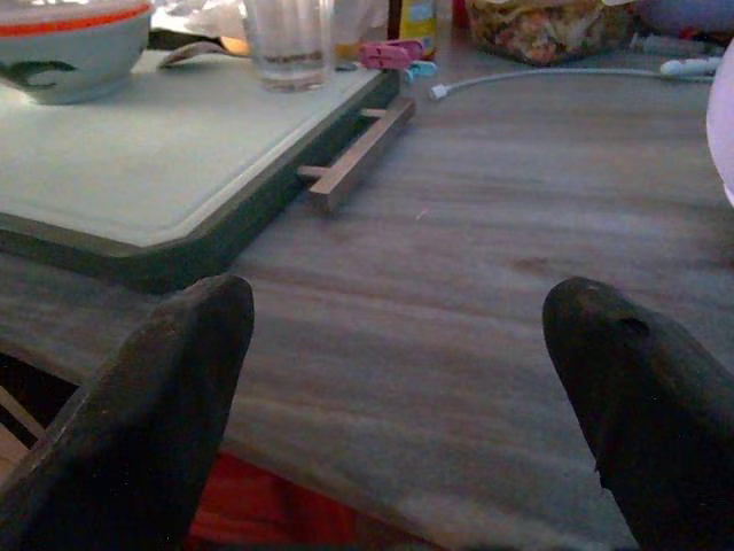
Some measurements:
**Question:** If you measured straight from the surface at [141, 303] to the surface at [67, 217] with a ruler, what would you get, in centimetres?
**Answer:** 6.2

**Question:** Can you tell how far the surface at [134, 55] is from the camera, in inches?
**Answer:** 14.1

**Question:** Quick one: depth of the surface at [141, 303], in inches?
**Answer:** 7.7

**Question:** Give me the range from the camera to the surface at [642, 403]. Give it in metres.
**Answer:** 0.067

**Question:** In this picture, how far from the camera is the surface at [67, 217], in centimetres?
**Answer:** 21.5

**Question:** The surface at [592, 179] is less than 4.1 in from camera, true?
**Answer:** Nope.

